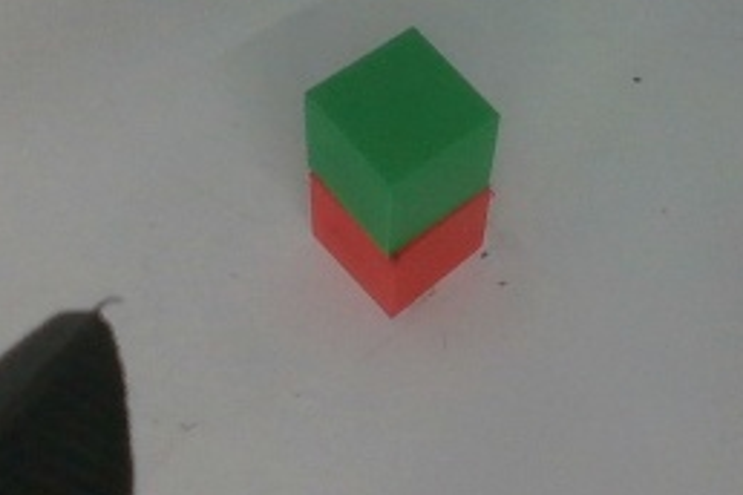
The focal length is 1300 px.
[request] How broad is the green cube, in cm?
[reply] Just about 6.5 centimeters.
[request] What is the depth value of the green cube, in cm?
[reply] It's 44.9 centimeters away.
